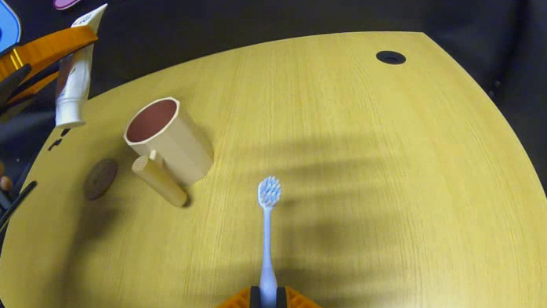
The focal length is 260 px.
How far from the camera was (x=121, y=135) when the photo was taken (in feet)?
1.478

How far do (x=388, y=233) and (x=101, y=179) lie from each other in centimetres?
45.8

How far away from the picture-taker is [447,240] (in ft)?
0.652

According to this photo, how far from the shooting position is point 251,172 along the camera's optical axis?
30.9 cm

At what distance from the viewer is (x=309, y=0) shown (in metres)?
0.406

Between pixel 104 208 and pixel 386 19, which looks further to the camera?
pixel 386 19

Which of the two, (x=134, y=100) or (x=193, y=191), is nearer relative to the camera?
(x=193, y=191)

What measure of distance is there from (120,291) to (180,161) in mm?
217

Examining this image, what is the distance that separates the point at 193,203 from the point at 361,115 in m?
0.258

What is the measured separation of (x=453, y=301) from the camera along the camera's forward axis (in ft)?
0.512

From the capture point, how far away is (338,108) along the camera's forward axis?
0.346 metres

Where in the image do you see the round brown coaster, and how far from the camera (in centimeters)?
[100, 178], 38.3 centimeters

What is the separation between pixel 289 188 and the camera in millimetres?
282

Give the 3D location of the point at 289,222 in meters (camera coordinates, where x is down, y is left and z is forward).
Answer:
(0.081, -0.017, 0.256)

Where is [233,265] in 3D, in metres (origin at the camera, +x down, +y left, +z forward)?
(0.131, 0.041, 0.238)

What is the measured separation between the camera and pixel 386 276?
19.5 cm

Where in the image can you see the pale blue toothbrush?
[267, 238]

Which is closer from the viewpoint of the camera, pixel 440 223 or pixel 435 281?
pixel 435 281

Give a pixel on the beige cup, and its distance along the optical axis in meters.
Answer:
(170, 138), 0.261 meters

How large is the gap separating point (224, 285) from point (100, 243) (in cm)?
22.5

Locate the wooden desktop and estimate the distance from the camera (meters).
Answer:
[374,191], 0.255 meters
